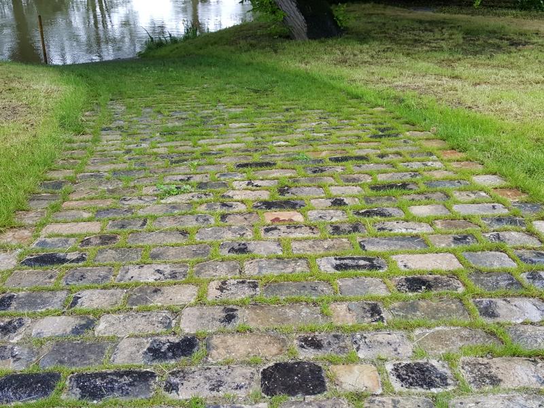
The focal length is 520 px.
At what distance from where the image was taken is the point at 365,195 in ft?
12.0

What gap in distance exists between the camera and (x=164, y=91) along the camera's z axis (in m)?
7.68

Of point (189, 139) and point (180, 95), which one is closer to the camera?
point (189, 139)

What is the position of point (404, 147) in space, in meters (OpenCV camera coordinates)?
(1.21, -0.51, 4.73)

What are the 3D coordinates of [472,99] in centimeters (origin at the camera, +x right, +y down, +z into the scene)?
(241, -125, 620)

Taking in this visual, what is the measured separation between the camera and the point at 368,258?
283cm

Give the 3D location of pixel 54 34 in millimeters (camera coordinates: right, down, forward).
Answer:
(-7658, -5980, 18266)

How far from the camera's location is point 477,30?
40.0 feet

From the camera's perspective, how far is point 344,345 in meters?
2.17

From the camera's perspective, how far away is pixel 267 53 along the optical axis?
10828 mm

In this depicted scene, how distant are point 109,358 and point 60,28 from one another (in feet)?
66.0

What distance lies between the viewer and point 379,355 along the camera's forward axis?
2.11m

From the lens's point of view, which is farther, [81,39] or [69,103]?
[81,39]

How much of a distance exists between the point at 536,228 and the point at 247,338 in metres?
1.96

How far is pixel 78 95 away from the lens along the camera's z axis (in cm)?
700

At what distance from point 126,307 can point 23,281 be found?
0.65 metres

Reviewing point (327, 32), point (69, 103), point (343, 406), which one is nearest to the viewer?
point (343, 406)

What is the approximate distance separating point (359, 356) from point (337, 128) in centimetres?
366

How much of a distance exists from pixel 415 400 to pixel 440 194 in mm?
2034

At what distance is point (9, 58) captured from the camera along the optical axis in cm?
1485

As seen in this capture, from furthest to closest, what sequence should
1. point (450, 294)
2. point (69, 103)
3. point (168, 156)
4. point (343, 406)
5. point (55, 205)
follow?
point (69, 103)
point (168, 156)
point (55, 205)
point (450, 294)
point (343, 406)

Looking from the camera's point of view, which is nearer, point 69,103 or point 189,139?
point 189,139

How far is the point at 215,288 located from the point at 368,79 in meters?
5.85
